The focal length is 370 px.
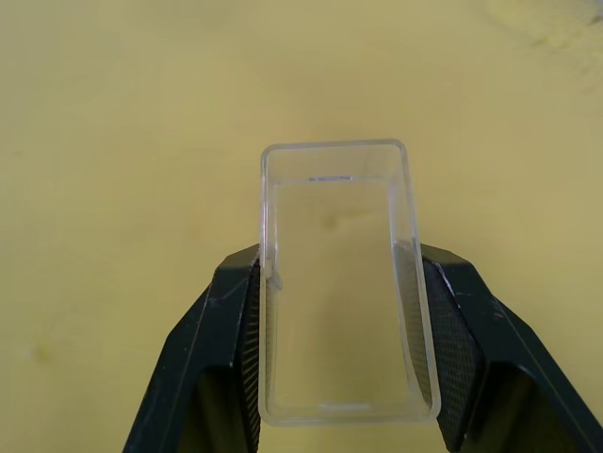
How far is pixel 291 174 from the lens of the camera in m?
0.108

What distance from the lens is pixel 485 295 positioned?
0.068 metres

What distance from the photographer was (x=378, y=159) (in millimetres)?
104

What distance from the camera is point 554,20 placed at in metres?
0.183

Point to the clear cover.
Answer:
(338, 283)

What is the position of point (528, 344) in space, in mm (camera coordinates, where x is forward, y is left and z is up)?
(61, -37, -20)

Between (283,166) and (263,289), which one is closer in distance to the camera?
(263,289)

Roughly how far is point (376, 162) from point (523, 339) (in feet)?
0.195

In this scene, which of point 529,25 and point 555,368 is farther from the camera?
point 529,25

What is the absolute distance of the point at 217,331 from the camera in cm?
6.4

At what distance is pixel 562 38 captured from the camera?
7.00 inches

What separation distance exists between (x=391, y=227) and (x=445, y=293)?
3.8 cm

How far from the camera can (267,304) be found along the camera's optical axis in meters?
0.083

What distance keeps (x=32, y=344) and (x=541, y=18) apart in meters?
0.259

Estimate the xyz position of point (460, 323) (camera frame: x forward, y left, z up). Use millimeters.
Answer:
(65, -28, -17)

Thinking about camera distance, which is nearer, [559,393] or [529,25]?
[559,393]

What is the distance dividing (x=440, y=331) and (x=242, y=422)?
41 millimetres

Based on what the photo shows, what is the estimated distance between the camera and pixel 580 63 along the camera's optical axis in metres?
0.172
